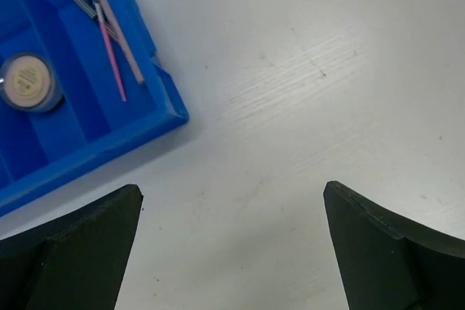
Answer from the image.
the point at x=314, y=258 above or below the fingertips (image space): below
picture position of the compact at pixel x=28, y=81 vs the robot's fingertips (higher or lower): higher
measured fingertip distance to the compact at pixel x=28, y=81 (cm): 29.5
